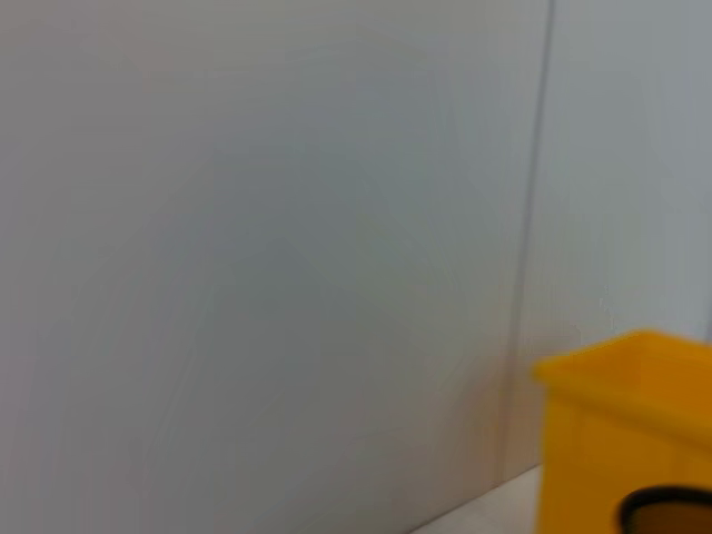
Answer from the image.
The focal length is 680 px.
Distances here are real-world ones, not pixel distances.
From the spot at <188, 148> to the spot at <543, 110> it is 267 millimeters.
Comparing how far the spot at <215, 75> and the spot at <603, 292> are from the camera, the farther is the spot at <603, 292>.
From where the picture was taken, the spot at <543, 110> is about 458 millimeters away.
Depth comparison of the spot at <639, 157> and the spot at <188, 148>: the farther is the spot at <639, 157>.
